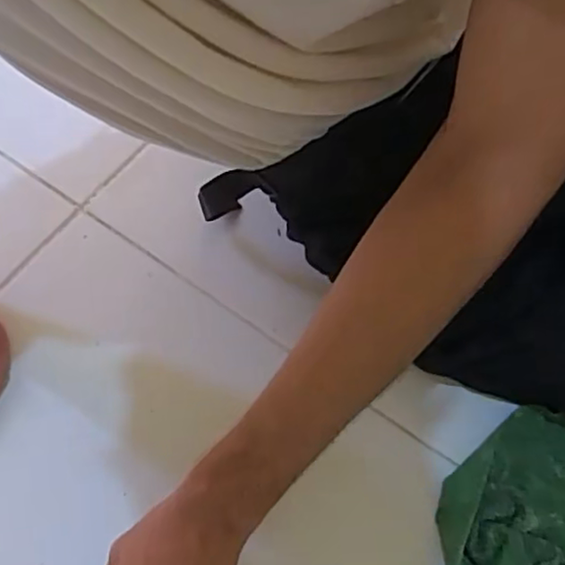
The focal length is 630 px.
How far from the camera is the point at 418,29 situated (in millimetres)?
349

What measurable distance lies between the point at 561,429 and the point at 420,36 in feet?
1.129

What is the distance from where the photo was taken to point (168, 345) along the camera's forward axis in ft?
1.777

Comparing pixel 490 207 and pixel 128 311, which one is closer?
pixel 490 207

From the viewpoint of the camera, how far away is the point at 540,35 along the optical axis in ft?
0.849

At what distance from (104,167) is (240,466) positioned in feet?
1.276

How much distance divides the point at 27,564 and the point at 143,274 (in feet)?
0.857

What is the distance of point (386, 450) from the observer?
498 millimetres

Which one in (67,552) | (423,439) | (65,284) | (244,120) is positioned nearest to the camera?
(244,120)

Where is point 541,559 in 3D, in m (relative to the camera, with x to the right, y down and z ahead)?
(0.196, 0.212, 0.462)

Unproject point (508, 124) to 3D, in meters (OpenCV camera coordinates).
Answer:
(0.095, -0.065, 0.283)

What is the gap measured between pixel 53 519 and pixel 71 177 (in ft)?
1.096

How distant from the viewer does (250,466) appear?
354 millimetres

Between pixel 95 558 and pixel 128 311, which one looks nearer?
pixel 95 558

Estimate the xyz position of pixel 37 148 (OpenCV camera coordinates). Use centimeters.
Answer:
(-23.6, -12.5, 61.1)

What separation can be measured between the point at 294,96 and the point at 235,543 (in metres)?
0.261

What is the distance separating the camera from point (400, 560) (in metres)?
0.465

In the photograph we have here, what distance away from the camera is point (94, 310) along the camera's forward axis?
1.819ft

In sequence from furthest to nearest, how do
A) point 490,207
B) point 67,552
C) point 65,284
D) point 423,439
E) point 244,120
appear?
point 65,284
point 423,439
point 67,552
point 244,120
point 490,207

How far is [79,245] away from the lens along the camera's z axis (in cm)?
57.9

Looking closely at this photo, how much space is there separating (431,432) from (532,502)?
0.090 metres

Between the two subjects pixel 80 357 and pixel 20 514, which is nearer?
pixel 20 514

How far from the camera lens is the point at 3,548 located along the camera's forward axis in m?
0.441
